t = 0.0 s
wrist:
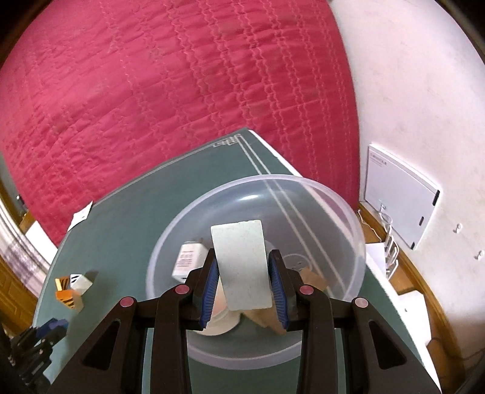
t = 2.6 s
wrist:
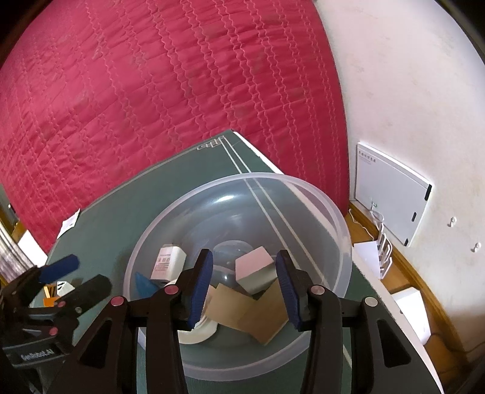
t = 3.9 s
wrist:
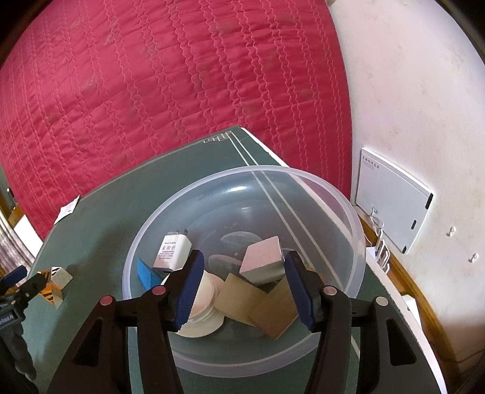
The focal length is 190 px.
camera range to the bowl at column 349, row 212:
14.0cm.
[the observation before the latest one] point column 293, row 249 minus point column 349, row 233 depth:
4.4cm.
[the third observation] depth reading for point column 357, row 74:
49.4cm.
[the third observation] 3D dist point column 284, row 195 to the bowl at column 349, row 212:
9.3cm.
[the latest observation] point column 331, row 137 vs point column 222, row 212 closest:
Point column 222, row 212.
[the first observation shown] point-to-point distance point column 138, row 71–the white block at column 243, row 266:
63.3cm.
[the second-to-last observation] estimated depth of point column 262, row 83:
52.6cm.
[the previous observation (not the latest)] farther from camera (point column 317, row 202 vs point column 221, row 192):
Point column 221, row 192.
